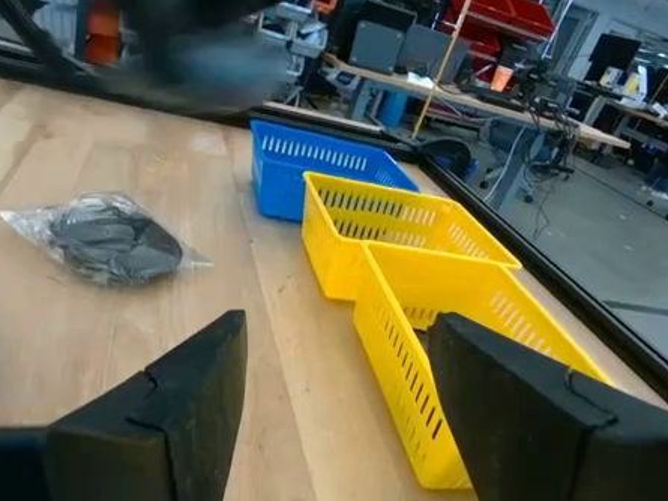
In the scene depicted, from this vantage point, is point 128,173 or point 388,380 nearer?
point 388,380

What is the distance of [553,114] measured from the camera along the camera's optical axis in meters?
2.81

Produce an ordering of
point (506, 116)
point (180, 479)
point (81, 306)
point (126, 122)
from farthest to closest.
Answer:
point (506, 116) → point (126, 122) → point (81, 306) → point (180, 479)

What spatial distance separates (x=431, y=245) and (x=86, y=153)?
0.36 m

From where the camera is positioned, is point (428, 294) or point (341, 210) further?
point (341, 210)

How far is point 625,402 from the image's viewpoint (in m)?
0.07

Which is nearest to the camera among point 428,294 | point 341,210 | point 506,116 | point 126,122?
point 428,294

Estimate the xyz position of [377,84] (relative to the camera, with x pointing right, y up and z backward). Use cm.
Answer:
(18.8, 73.5, -217.7)

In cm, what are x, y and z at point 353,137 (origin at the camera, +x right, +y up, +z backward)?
(3.0, 18.1, -78.2)

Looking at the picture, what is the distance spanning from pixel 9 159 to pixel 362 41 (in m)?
1.91

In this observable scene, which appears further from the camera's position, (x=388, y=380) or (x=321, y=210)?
(x=321, y=210)

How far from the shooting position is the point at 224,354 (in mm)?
81

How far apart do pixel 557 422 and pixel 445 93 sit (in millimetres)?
2467

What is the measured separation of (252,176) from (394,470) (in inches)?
13.54

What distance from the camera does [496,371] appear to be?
80 mm

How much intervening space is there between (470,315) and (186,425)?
0.36m

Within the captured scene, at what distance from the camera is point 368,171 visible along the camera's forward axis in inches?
22.51

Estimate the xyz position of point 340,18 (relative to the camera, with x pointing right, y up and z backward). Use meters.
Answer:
(0.022, 0.980, -2.053)

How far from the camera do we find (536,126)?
106.76 inches

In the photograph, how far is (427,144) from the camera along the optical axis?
2.631ft

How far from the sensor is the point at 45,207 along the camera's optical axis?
0.36 metres

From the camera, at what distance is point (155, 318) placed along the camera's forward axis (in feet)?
0.99

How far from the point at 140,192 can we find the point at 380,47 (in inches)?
75.60
